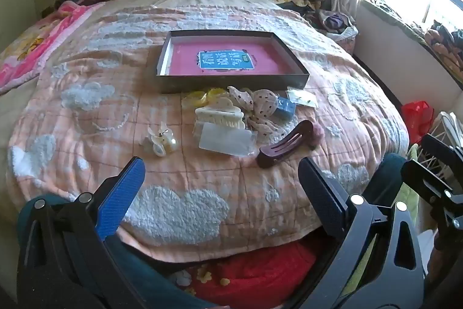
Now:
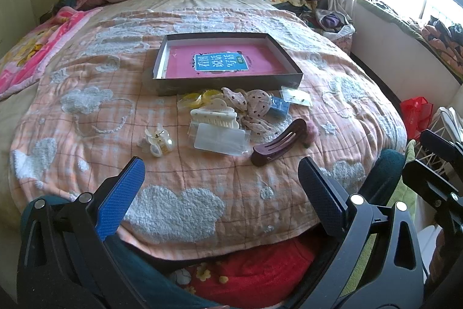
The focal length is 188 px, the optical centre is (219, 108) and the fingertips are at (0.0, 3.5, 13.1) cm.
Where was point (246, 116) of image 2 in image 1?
[251, 116]
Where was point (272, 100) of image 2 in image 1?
[278, 100]
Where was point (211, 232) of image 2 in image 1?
[215, 234]
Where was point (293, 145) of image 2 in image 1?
[299, 147]
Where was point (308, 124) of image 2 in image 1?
[315, 126]
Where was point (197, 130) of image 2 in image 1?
[202, 129]
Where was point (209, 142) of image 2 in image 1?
[214, 142]
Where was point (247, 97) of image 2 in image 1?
[253, 97]
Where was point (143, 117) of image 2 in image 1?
[146, 114]
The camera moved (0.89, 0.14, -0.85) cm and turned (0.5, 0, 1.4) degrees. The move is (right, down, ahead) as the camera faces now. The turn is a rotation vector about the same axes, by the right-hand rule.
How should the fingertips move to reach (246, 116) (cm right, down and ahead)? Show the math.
Match in image 1: (251, 116)
Lens distortion: small
With the camera's turn undone = (251, 116) rotated by (-0.5, 0, -1.4) degrees = (251, 117)
Disparity in x = 251 - 246 = 5 px, too small to triangulate
Depth ~ 31.1 cm
Right of the camera = (x - centre x) * depth / focal length = (246 - 219) * 31.1 / 188 = 4.5 cm
Down from the camera = (y - centre y) * depth / focal length = (116 - 108) * 31.1 / 188 = 1.3 cm
Offset = (right, down, depth) - fingertips = (4.5, 1.3, 31.1) - (0.0, 3.5, 13.1) = (4.5, -2.2, 18.0) cm
Is that point where the fingertips would close? no
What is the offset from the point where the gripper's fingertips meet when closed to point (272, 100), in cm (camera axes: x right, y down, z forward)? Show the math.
Match in image 1: (278, 100)
Lens distortion: small
With the camera's turn undone = (278, 100) rotated by (-0.5, 0, -1.4) degrees = (278, 100)
Disparity in x = 278 - 272 = 6 px, too small to triangulate
Depth ~ 33.0 cm
Right of the camera ~ 9.5 cm
Down from the camera ~ -1.4 cm
Offset = (right, down, depth) - fingertips = (9.5, -1.4, 33.0) - (0.0, 3.5, 13.1) = (9.5, -4.9, 19.9) cm
Is that point where the fingertips would close? no
